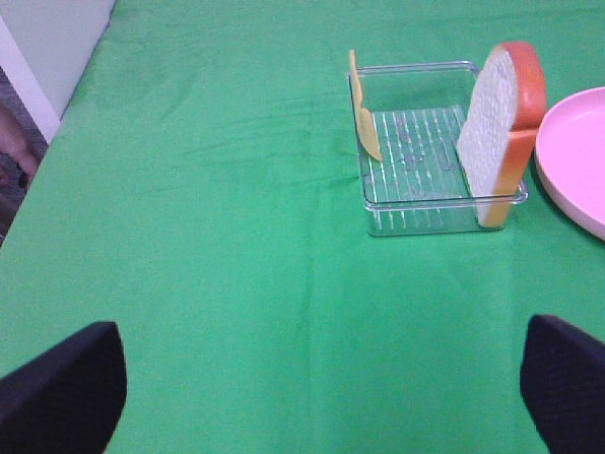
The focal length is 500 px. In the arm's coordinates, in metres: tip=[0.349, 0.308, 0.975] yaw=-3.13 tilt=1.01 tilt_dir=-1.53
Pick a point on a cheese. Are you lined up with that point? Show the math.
Cheese: at (487, 122)
Going straight down, the gripper lands: below the picture
Gap right in the picture ≈ 0.132 m
Gap up in the picture ≈ 0.265 m
Picture right, in the arm's axes = (cos(yaw), sin(yaw)) = (cos(-3.13), sin(-3.13)) = (-1.000, -0.012)
Picture up, in the arm's axes = (-sin(yaw), cos(yaw)) = (0.012, -1.000)
Move = gap right * picture right + gap up * picture up = 0.132 * (-1.000, -0.012) + 0.265 * (0.012, -1.000) = (-0.129, -0.267) m
Goal = tip + move = (0.349, 0.308) + (-0.129, -0.267) = (0.220, 0.041) m
Length of the move = sqrt((-0.129)^2 + (-0.267)^2) = 0.297 m
Lined up (within 0.02 m)? 0.297 >= 0.02, so no
